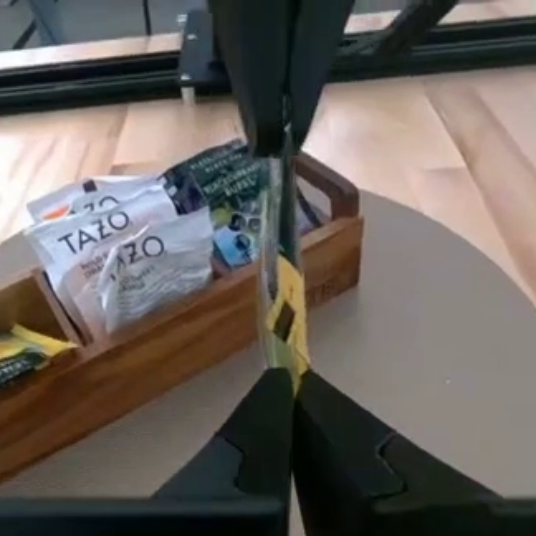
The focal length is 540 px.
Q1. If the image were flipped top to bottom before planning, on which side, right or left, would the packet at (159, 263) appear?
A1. Left

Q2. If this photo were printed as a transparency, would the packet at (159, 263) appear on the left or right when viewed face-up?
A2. Left

